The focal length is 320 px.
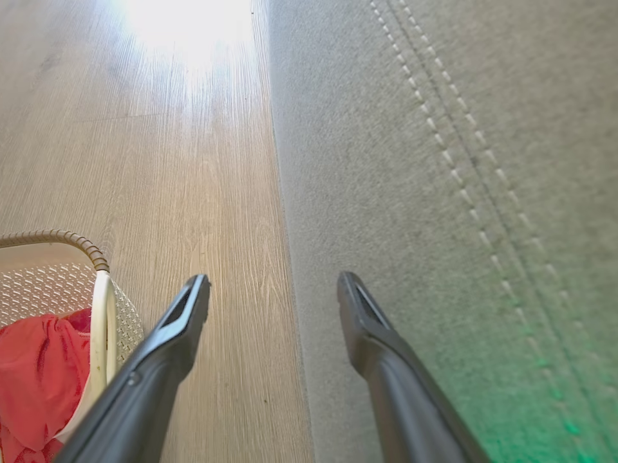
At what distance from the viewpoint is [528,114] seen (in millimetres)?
91

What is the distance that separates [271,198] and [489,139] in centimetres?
41.1

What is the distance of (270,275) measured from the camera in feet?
1.410

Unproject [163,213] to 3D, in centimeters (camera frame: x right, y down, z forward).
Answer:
(-22.0, -2.6, 46.2)

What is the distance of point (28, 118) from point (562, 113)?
0.789 meters

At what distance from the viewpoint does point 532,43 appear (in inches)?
3.76

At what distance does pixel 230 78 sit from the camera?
634 mm

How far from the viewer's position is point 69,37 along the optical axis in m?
0.693

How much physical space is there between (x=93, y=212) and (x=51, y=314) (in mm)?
199

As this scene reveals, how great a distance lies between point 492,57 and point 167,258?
421 millimetres

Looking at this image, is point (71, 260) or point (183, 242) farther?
point (183, 242)

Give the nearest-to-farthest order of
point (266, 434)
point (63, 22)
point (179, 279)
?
point (266, 434), point (179, 279), point (63, 22)

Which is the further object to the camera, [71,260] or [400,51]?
[71,260]

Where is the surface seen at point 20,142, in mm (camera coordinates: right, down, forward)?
(-526, -164, 518)

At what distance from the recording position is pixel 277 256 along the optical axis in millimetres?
445

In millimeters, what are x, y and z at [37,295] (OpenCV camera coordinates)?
(-279, 66, 294)

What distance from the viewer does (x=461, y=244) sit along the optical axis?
0.098m

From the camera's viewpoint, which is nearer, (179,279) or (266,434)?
(266,434)

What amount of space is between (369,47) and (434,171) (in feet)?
0.228

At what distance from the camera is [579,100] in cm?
8.6

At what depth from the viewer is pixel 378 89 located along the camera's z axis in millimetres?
135

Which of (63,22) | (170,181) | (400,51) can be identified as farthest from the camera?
(63,22)

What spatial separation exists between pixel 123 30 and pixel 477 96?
0.902 m
